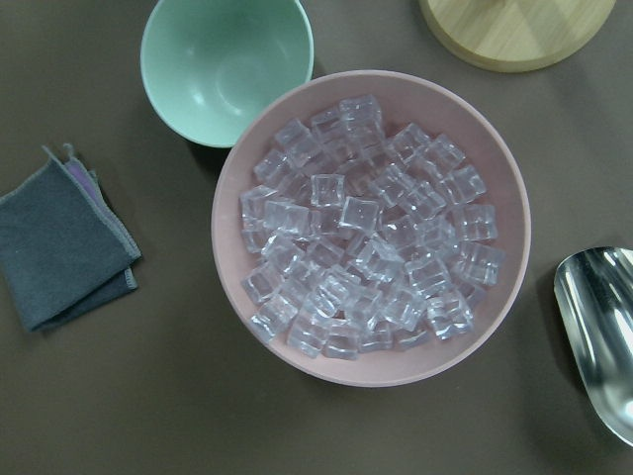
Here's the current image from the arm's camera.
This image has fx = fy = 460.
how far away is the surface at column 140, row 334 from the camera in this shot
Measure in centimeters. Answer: around 41 cm
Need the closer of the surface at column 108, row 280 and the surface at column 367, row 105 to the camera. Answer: the surface at column 367, row 105
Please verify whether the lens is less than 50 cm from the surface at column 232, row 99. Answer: yep
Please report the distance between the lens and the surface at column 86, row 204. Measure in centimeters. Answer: around 41 cm
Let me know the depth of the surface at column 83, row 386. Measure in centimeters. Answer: around 42 cm
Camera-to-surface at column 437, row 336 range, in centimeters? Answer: around 30 cm
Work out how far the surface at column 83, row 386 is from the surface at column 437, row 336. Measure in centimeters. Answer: around 33 cm
